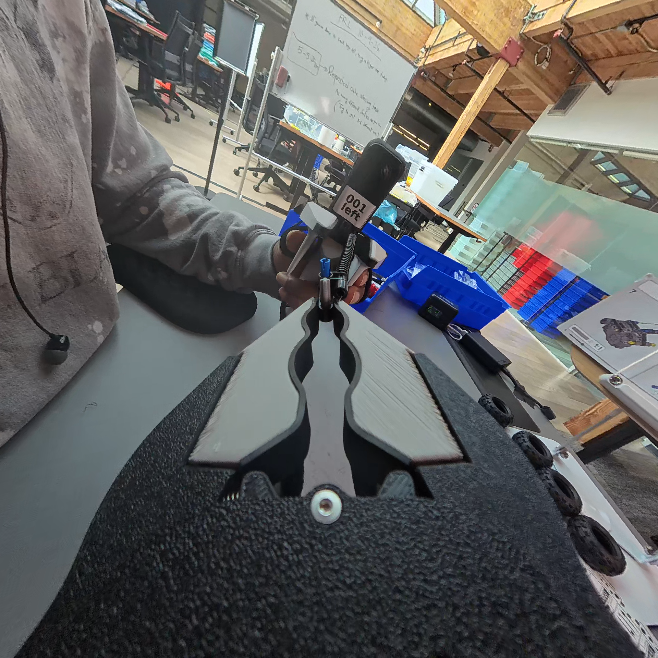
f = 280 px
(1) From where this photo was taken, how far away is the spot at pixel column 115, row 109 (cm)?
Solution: Around 27.2 centimeters.
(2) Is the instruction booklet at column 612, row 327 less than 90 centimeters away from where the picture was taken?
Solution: yes
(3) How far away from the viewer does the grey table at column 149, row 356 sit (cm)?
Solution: Close to 26.6 centimeters.
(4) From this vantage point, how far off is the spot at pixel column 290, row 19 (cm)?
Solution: The spot at pixel column 290, row 19 sits about 175.3 centimeters away.
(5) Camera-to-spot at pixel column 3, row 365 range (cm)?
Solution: 17.2 centimeters from the camera.
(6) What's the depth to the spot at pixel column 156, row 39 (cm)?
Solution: That's 320.5 centimeters.
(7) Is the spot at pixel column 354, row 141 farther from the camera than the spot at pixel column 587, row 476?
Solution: yes
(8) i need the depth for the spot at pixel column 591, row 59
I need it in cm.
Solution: Roughly 423.6 centimeters from the viewpoint.
